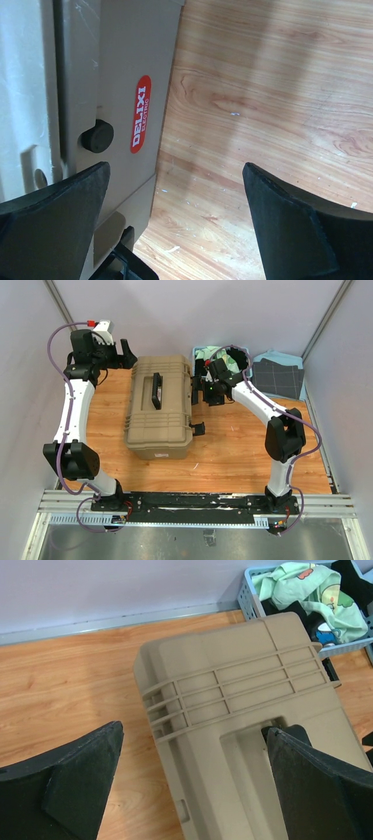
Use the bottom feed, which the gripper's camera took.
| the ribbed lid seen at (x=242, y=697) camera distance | 27 centimeters |
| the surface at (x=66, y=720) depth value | 45 centimeters |
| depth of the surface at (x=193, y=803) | 25 centimeters |
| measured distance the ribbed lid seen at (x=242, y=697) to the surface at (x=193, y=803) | 12 centimeters |
